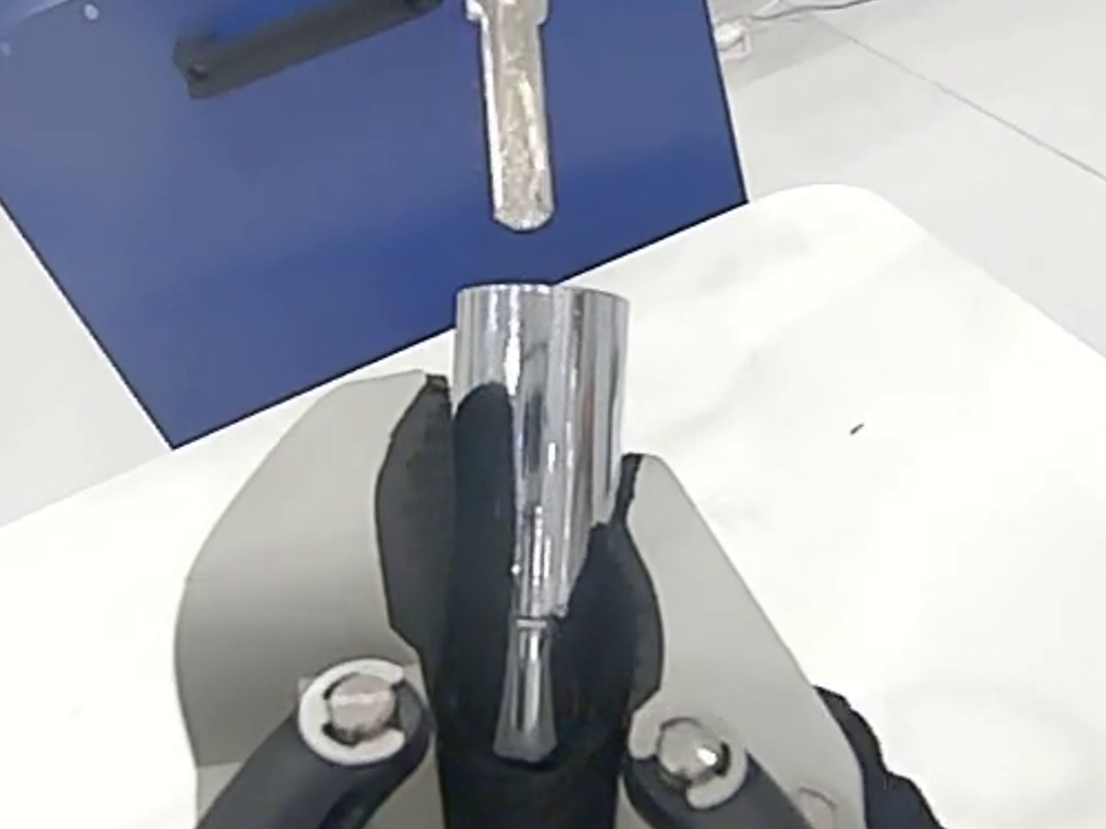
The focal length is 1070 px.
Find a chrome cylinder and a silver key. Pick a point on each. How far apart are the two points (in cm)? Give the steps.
Chrome cylinder: pixel (536, 452), depth ≈ 10.8 cm
Silver key: pixel (518, 105), depth ≈ 13.8 cm
Offset in the image plane ≈ 4.6 cm
Depth offset = 13.8 − 10.8 = 3.0 cm
Total distance = √(offset in the image plane² + depth offset²) = √(4.6² + 3.0²) = 5.5 cm
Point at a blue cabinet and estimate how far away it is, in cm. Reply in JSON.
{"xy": [223, 54], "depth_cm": 53.3}
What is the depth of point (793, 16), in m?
2.358
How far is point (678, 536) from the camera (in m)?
0.108
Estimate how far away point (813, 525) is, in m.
0.418
